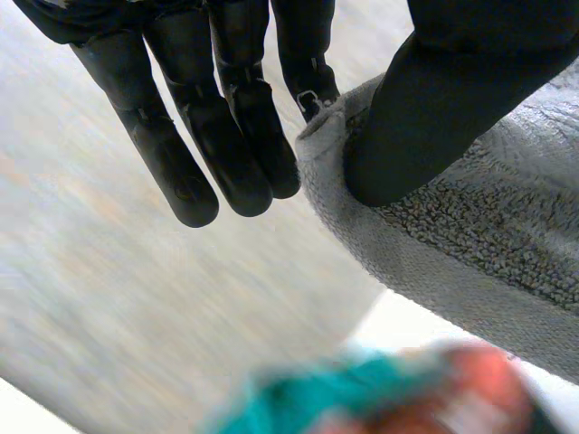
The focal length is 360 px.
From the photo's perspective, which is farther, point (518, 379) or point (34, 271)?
point (34, 271)

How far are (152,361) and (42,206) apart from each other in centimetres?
27.8

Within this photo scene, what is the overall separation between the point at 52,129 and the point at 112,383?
0.385 m

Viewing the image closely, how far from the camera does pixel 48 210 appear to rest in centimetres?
51.1

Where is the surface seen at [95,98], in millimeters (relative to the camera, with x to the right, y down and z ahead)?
(-291, -182, 525)

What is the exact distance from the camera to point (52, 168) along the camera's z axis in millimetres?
513

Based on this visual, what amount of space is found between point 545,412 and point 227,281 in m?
0.411

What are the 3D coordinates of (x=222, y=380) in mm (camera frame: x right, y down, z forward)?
(-106, 250, 550)

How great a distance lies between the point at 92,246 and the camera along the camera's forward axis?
0.521 meters

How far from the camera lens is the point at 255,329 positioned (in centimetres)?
56.1

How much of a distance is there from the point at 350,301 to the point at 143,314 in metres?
0.326

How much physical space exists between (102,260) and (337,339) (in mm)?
386

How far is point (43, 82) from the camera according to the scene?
1.684ft

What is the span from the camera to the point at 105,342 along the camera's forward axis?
521 millimetres

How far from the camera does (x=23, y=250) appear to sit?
0.504m

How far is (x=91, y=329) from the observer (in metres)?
0.518

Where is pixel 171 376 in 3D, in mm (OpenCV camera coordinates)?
(-181, 238, 537)

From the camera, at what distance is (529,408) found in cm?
28.2

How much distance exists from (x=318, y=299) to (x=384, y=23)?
48.8cm
